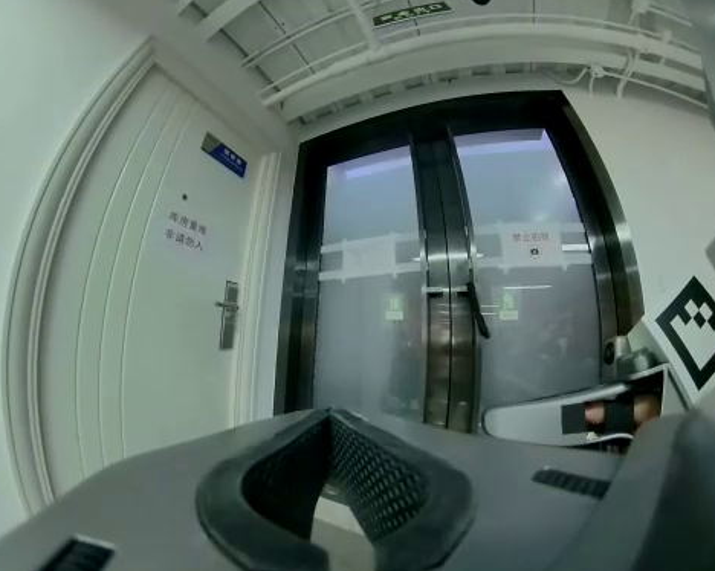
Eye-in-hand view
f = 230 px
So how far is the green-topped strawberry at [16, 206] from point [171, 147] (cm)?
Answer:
not in frame
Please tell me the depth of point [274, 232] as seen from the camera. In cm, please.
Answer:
about 130.6 cm
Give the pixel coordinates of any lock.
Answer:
[228, 316]
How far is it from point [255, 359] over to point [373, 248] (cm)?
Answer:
about 89.7 cm
